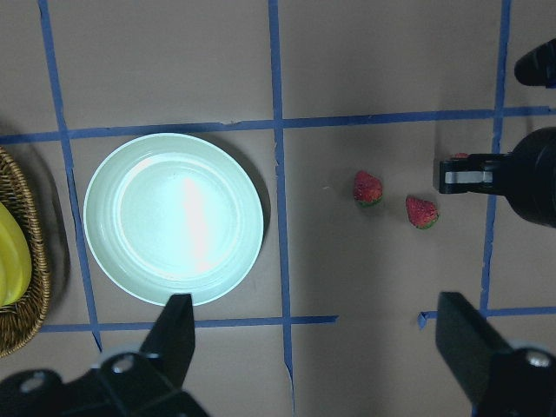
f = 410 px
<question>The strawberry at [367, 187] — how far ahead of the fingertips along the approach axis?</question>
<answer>11.0 inches.</answer>
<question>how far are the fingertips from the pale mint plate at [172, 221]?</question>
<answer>13.2 inches.</answer>
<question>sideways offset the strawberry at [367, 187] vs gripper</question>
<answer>2.8 inches to the right.</answer>
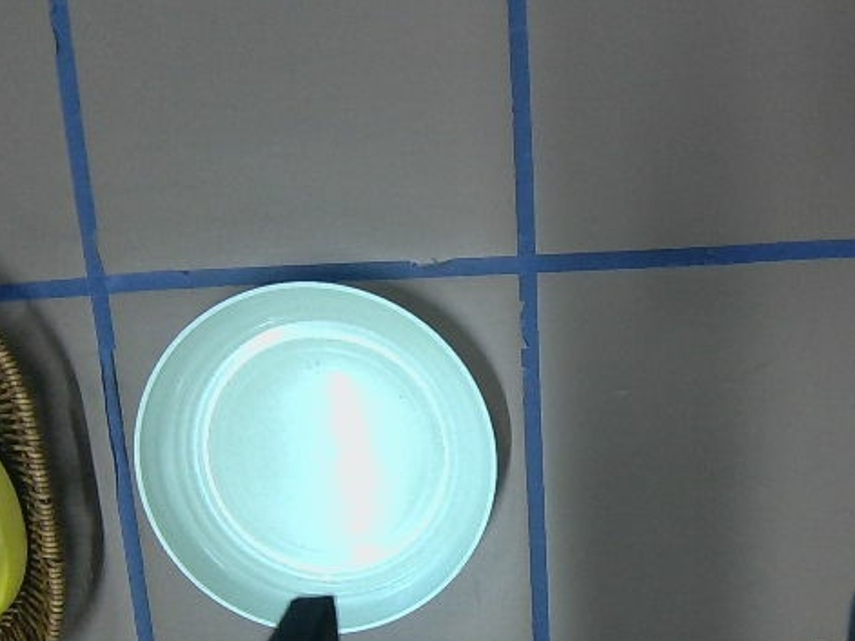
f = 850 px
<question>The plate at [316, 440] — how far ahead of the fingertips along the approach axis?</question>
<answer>12.3 inches.</answer>
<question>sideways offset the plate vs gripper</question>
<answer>5.5 inches to the left.</answer>
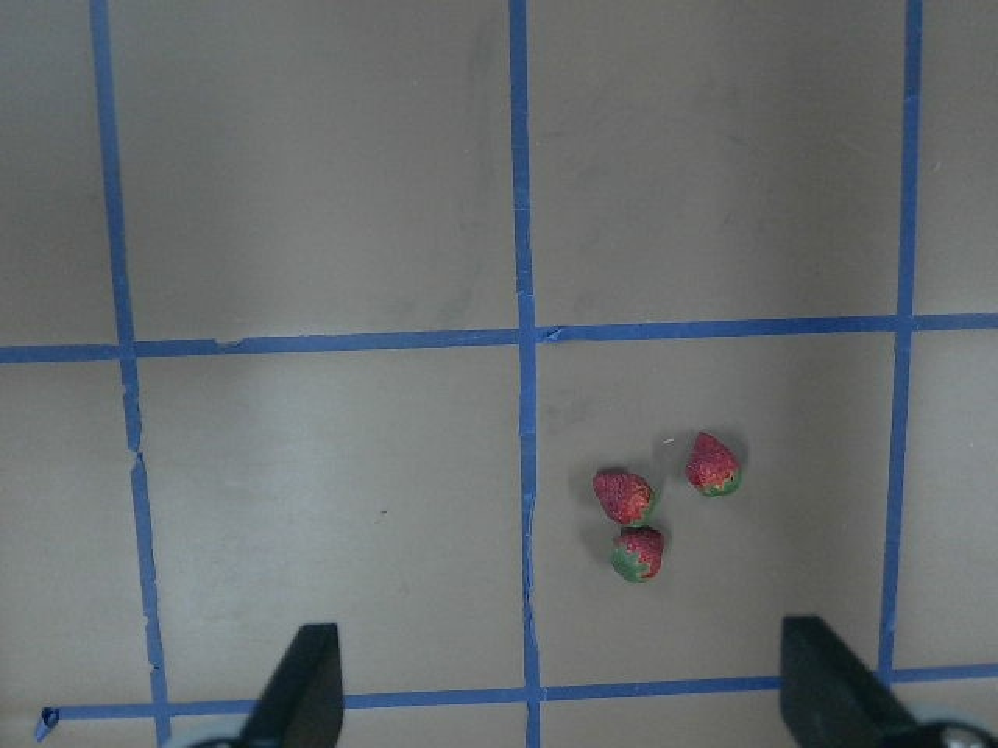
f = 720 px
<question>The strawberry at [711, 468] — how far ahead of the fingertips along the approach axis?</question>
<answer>10.8 inches.</answer>
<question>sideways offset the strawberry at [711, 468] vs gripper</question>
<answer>4.4 inches to the right.</answer>
